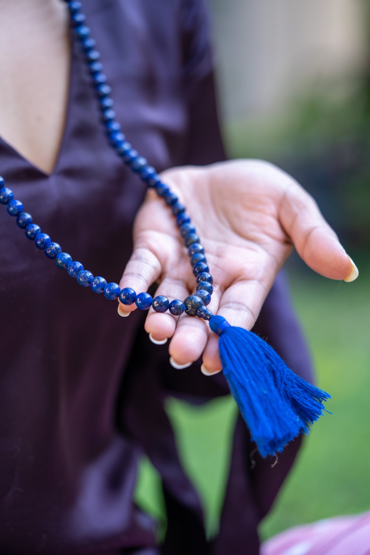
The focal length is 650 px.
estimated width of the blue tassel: 30 mm
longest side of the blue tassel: 69 mm
